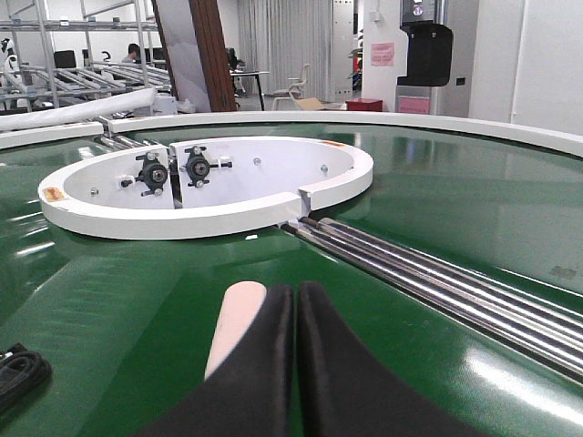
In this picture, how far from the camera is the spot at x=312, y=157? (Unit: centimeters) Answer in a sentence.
The spot at x=312, y=157 lies at roughly 110.3cm from the camera.
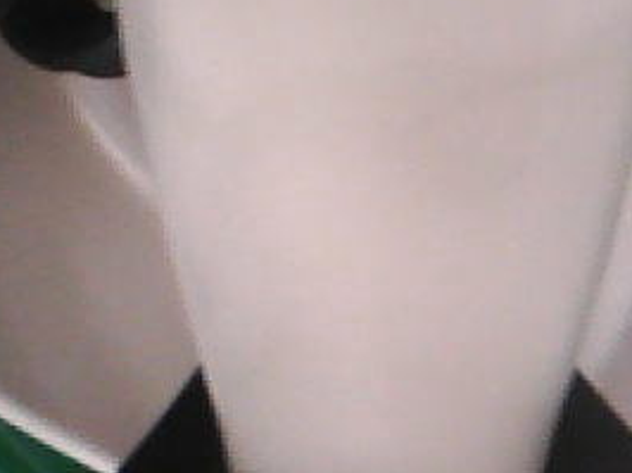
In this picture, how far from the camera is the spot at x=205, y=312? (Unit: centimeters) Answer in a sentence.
The spot at x=205, y=312 lies at roughly 9.2cm from the camera.
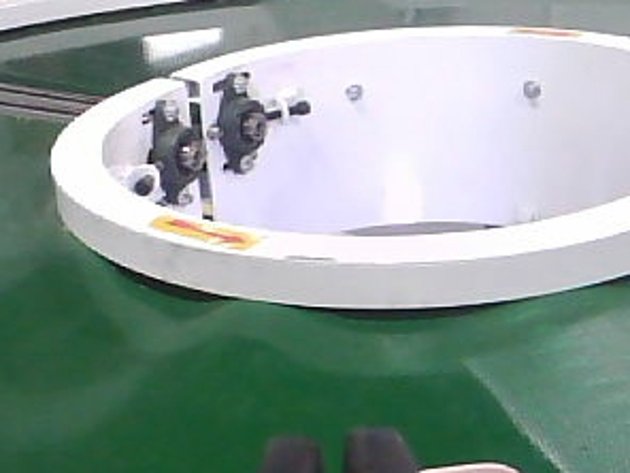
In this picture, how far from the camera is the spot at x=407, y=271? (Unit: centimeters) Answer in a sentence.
The spot at x=407, y=271 lies at roughly 62.3cm from the camera.
